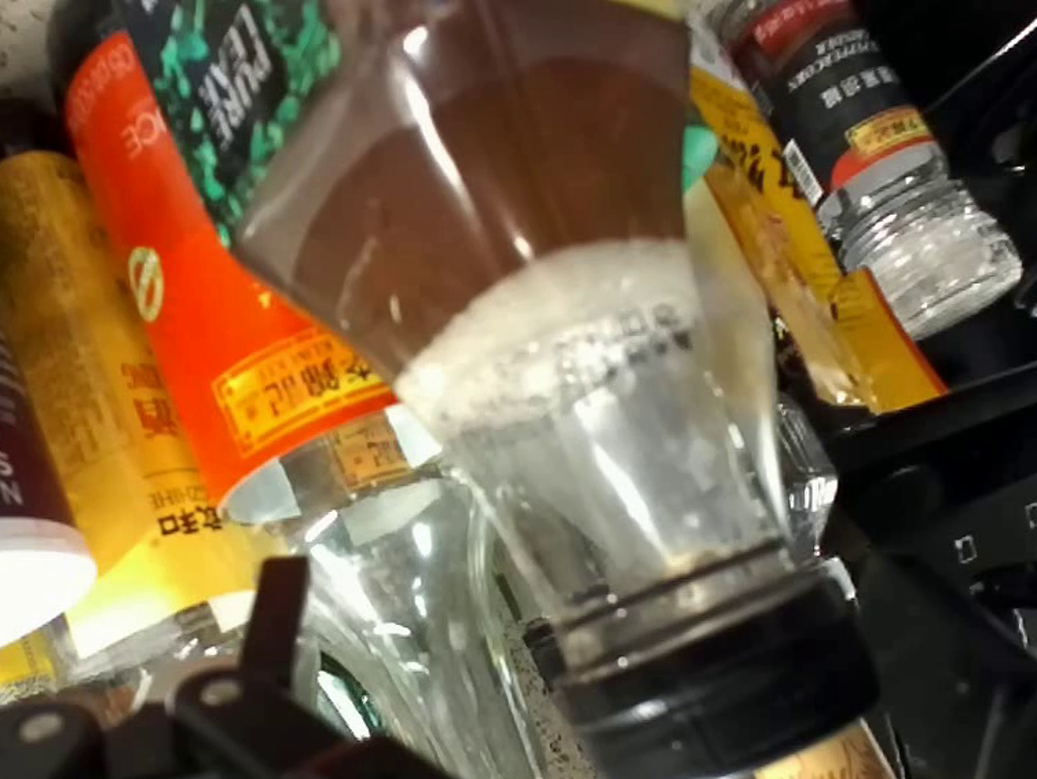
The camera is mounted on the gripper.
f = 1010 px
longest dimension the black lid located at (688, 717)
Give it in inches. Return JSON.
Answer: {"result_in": 1.5}
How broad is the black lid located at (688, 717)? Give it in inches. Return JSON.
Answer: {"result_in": 0.6}
